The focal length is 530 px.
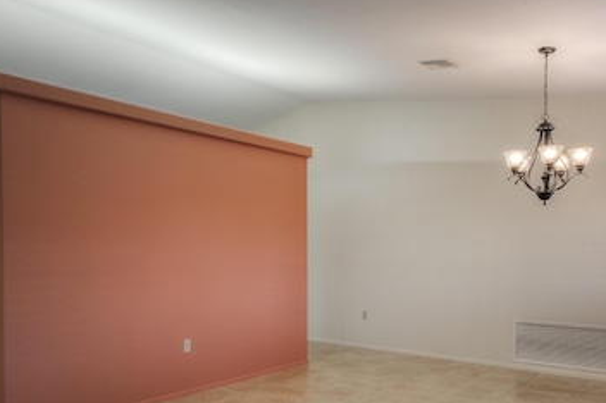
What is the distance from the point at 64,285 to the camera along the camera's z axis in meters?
3.88

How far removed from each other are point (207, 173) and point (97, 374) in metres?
2.02

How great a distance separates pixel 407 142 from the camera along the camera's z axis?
22.1ft

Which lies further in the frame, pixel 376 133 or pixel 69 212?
pixel 376 133

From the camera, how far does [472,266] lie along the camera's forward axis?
609 centimetres

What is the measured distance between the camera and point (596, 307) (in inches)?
209

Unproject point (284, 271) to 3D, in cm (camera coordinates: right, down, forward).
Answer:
(-20, 78, 583)

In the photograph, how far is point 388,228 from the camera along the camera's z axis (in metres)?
6.79

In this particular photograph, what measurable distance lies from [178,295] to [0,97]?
204 centimetres

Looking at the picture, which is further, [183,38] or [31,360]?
[183,38]

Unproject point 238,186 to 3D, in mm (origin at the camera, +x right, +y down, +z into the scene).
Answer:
(-639, -126, 5359)

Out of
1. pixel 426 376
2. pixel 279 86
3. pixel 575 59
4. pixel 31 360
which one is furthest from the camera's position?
pixel 279 86

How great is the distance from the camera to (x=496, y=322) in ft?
19.3

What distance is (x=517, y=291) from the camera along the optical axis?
5778 millimetres

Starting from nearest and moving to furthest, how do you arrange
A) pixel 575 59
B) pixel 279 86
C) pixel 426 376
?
pixel 575 59 → pixel 426 376 → pixel 279 86

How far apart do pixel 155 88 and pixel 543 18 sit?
398 cm

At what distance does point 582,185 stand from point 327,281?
3.34 meters

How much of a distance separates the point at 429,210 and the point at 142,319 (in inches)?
144

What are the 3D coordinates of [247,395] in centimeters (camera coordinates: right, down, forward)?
(-50, 175, 465)

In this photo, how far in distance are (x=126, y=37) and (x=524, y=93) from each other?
3901 mm

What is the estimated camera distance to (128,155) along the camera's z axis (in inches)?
172

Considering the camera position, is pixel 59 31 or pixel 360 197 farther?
pixel 360 197

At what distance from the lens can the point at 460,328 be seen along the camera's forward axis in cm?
611
